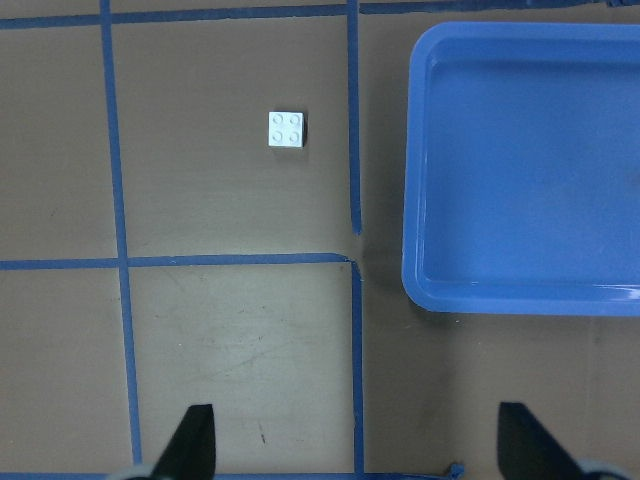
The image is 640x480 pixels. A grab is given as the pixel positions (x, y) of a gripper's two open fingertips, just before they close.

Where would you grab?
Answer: [[259, 130], [314, 131]]

